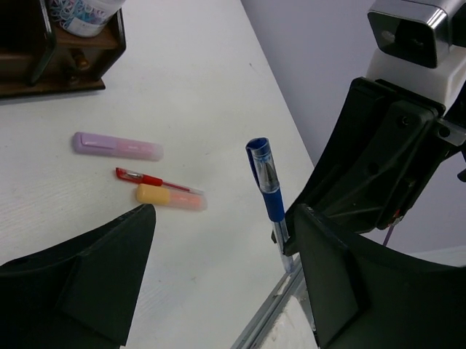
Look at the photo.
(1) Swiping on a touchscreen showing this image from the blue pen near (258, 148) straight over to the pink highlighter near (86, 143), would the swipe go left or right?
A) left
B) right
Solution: A
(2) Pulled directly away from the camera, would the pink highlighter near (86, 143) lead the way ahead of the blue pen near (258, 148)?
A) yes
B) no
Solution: A
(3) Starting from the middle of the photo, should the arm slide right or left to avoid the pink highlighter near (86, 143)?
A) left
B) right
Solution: B
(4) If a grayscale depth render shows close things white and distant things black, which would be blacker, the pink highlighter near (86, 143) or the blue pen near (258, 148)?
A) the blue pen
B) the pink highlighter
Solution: B
